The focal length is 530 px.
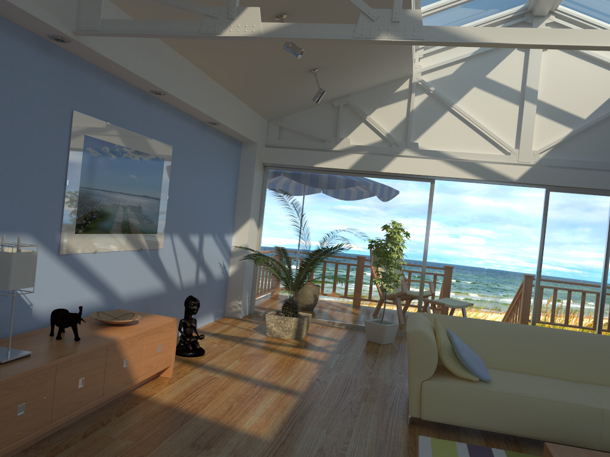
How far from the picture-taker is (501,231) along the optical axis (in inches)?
494

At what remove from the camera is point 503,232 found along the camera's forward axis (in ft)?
41.1

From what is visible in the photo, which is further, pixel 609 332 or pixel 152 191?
pixel 609 332

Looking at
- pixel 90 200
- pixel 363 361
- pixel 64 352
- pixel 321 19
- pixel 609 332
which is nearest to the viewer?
pixel 64 352

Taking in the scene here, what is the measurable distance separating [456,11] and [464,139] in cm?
149

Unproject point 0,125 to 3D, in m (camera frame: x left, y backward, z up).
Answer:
(1.64, -2.84, 0.55)

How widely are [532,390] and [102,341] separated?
2.69 m

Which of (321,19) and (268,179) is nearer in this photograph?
(321,19)

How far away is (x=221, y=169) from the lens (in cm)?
603

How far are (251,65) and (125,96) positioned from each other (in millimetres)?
1402

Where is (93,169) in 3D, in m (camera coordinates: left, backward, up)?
(1.47, -3.67, 0.41)

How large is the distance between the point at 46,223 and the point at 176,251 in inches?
74.3

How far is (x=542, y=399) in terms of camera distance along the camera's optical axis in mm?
3302

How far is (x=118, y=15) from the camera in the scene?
11.3ft

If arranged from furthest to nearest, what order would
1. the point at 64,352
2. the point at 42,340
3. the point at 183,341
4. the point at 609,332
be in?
1. the point at 609,332
2. the point at 183,341
3. the point at 42,340
4. the point at 64,352

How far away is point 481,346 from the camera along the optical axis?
3992 millimetres

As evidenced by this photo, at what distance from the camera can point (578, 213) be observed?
6158mm

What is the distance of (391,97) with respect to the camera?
6642mm

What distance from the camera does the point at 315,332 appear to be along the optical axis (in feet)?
20.5

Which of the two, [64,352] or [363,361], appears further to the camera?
[363,361]

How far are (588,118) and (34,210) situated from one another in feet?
19.3

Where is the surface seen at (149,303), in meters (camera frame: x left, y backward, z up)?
(1.38, -4.68, -0.67)

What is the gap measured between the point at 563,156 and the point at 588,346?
3.05 metres
